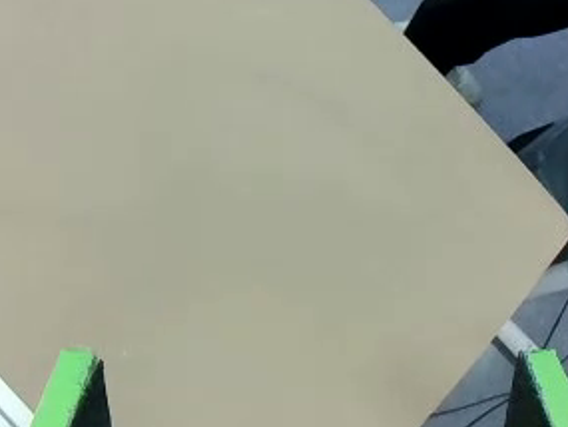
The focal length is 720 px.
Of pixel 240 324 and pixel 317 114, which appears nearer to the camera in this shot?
pixel 240 324

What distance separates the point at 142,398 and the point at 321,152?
1.067ft

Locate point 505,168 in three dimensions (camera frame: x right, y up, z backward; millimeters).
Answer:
(270, 53, -854)

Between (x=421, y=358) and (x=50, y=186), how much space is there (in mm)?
432

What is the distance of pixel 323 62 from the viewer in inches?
32.38

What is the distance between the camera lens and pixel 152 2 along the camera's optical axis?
2.575 ft

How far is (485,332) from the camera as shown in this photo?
794 mm

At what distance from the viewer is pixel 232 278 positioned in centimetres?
73.6

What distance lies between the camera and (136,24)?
77.4 centimetres

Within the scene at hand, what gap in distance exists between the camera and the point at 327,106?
80.9 cm

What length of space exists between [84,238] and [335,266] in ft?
0.865

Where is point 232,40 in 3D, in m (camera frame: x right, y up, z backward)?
(-0.059, 0.194, -0.798)

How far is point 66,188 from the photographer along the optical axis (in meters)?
0.715

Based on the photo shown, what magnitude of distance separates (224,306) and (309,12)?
36.0cm

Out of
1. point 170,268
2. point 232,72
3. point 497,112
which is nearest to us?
point 170,268

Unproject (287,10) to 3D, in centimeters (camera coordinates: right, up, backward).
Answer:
(0.5, 23.7, -82.6)

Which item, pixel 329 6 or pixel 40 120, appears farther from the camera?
pixel 329 6

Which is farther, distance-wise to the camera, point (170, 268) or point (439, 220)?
point (439, 220)

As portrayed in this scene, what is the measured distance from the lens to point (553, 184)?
141.5 centimetres

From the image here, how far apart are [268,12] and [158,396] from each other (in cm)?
44.5

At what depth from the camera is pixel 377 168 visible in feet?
2.650

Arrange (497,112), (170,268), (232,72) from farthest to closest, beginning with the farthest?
(497,112), (232,72), (170,268)

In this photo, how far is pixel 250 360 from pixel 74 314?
7.14 inches
